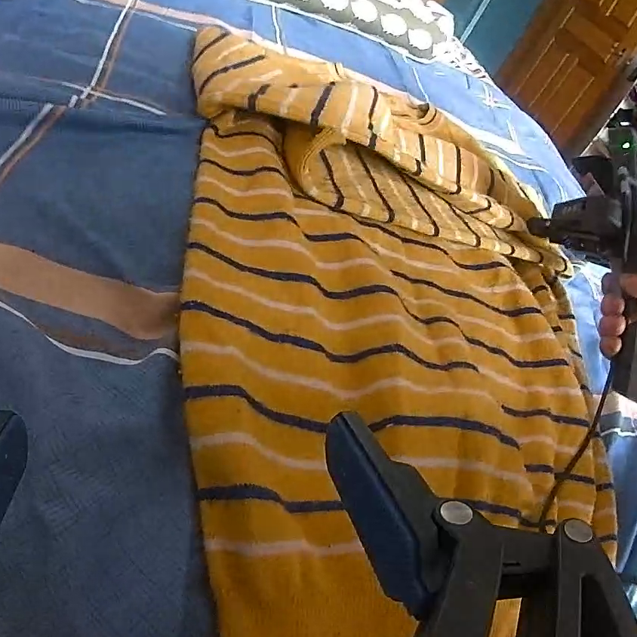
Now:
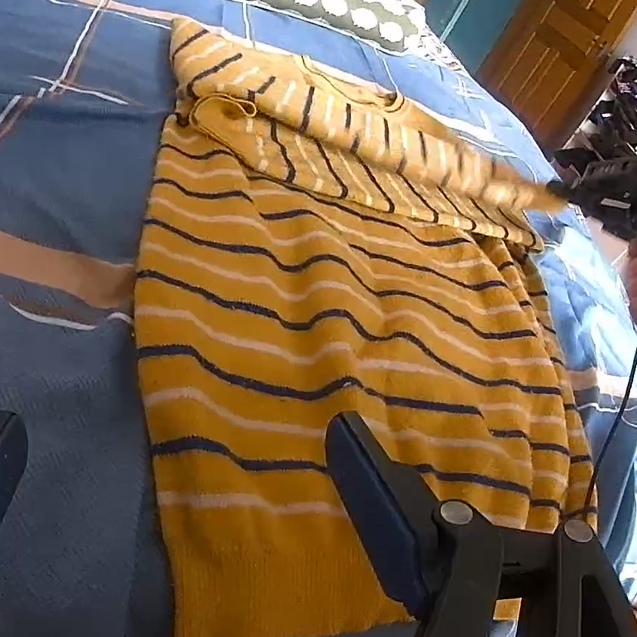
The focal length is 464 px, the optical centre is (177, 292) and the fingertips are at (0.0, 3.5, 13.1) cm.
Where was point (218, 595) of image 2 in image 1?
out of view
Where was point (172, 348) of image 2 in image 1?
[221, 388]
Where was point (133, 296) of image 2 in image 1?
[178, 329]
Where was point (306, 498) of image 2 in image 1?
[348, 538]
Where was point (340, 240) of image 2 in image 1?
[382, 265]
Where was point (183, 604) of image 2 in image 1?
out of view
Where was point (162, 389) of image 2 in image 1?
[211, 432]
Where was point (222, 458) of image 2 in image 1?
[272, 505]
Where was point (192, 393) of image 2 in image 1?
[241, 438]
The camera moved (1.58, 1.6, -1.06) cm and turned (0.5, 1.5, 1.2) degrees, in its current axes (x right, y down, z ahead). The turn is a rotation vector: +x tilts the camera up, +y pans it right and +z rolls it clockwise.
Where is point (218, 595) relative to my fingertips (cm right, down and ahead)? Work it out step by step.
In image 1: out of view, so can't triangulate
Estimated depth: about 14.4 cm
Right of the camera: about 1.5 cm
Down from the camera: about 11.1 cm
Offset = (right, down, depth) - fingertips = (1.5, 11.1, 14.4) - (0.0, 3.5, 13.1) = (1.5, 7.6, 1.3) cm
Between the fingers? no
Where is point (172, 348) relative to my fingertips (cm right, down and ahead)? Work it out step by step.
In image 1: (221, 388)
Lens distortion: small
Without the rotation = (221, 388) rotated by (-0.5, -1.5, -1.2) degrees = (211, 391)
Disparity in y = 391 - 348 = 43 px
Pixels from centre = 391 - 292 = 99 px
Depth = (focal length * move down - pixels from centre * move ahead) / disparity = (464 * 1.6 - 99 * (-1.06)) / 43 = (742.4 - (-104.94)) / 43 = 847.34 / 43 = 19.7 cm
Right of the camera = (x - centre x) * depth / focal length = (172 - 177) * 19.7 / 464 = -0.2 cm
Down from the camera = (y - centre y) * depth / focal length = (348 - 292) * 19.7 / 464 = 2.4 cm
Offset = (right, down, depth) - fingertips = (-0.2, 2.4, 19.7) - (0.0, 3.5, 13.1) = (-0.2, -1.1, 6.6) cm
Between the fingers? no
